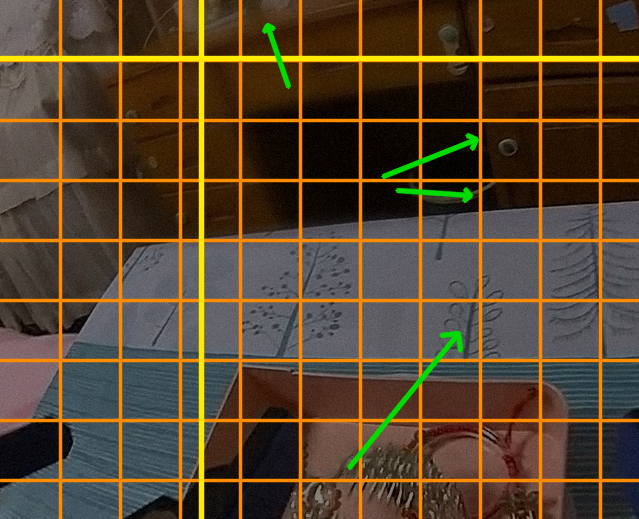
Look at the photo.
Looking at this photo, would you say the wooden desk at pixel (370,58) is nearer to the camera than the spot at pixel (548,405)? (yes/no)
No
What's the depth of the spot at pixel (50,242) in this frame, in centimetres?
Around 147.4 centimetres
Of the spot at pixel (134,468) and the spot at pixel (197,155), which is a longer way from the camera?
The spot at pixel (197,155)
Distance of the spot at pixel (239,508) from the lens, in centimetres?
Around 8.4 centimetres
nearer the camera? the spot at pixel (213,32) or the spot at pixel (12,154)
The spot at pixel (213,32)
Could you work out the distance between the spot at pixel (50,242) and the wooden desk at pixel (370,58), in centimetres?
Around 111.8 centimetres
